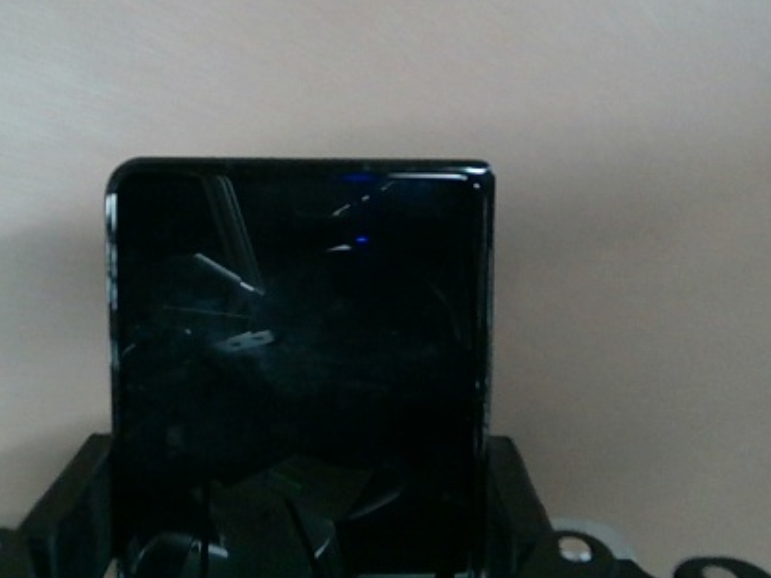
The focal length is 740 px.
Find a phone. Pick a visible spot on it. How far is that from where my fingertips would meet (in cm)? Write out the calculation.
Where the fingertips would meet: at (298, 466), depth ≈ 16.4 cm
Phone: at (298, 304), depth ≈ 13.6 cm
Forward = object depth - fingertip depth = 13.6 - 16.4 = -2.8 cm
Right of the fingertips ≈ 0.2 cm
Down from the fingertips ≈ -4.1 cm
Total distance = √(forward² + right² + down²) = √((-2.8)² + 0.2² + (-4.1)²) = 5.0 cm
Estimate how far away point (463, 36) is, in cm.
19.8
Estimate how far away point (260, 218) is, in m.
0.134
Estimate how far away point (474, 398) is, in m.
0.139
